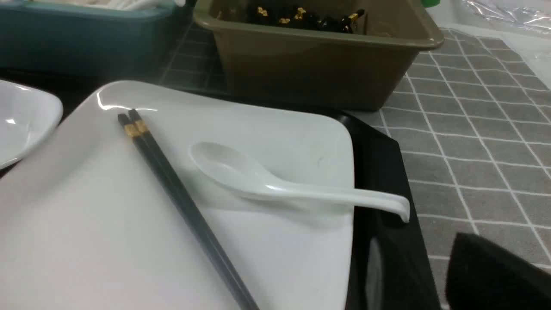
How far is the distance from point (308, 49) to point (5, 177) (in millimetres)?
256

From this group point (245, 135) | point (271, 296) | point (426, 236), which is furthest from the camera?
point (245, 135)

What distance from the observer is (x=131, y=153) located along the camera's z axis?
329mm

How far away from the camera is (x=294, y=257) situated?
0.862ft

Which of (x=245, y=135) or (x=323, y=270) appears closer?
(x=323, y=270)

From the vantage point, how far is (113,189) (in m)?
0.296

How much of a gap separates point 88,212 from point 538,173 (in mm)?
380

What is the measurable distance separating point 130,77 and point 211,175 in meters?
0.164

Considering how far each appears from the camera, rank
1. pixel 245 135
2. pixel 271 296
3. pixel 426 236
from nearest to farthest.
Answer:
pixel 271 296 < pixel 426 236 < pixel 245 135

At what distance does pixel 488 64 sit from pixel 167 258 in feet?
1.572

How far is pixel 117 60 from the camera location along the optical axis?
375 mm

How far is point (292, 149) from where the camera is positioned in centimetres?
34.4

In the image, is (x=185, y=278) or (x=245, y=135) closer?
(x=185, y=278)

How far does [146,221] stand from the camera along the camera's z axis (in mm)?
276

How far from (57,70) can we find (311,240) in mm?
302

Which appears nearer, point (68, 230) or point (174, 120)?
point (68, 230)

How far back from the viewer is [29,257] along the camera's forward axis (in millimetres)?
247

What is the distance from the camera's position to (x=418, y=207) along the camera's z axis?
1.017 ft

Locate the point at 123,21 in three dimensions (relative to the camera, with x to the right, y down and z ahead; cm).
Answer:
(-13.8, -12.1, 33.8)

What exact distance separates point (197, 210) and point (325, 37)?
0.583ft

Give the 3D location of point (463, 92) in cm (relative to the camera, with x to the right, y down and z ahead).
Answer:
(21.0, -8.1, 45.7)

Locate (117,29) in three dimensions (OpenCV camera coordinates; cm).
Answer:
(-14.5, -11.7, 34.4)

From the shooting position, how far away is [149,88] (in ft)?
1.195
